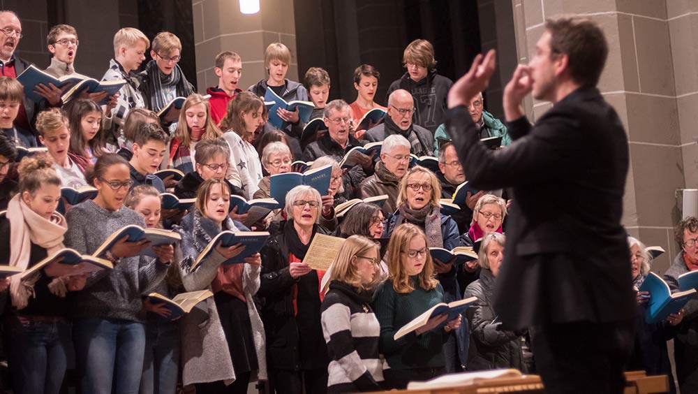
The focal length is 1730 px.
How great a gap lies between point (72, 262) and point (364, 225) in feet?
10.7

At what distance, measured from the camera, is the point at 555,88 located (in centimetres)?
478

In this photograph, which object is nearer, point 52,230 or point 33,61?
point 52,230

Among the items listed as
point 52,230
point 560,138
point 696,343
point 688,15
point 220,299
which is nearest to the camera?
point 560,138

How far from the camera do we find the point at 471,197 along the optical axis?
12.1 m

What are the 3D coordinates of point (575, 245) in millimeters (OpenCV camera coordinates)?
(597, 128, 4551)

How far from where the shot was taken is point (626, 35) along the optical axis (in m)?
13.6

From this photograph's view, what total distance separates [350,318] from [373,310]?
0.51 m

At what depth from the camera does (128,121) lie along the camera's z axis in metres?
10.7

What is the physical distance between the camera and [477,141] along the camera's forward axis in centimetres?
473

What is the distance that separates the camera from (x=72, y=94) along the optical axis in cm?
999

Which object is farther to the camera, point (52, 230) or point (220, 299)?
point (220, 299)

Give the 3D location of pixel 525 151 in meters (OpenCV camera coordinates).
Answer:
(0.47, -0.12, 4.56)

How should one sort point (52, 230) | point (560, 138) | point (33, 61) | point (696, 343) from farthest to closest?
point (33, 61) > point (696, 343) > point (52, 230) > point (560, 138)

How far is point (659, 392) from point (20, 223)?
3338 millimetres

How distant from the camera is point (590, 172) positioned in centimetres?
463

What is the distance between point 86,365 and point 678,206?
6.94 meters

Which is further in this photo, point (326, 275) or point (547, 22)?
point (326, 275)

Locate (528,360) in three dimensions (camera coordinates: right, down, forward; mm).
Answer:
(1069, 973, 10315)

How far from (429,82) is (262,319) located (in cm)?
575

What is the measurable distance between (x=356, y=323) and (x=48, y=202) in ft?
6.21

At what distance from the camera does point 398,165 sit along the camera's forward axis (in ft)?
39.7

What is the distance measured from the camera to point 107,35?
20.9 m
